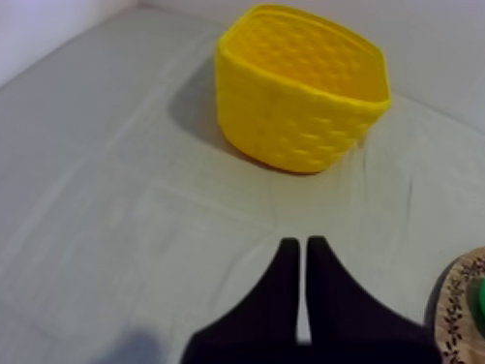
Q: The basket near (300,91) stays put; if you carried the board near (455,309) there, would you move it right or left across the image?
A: Left
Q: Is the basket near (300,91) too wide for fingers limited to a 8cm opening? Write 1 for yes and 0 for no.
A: 1
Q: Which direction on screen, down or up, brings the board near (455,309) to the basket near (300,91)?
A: Up
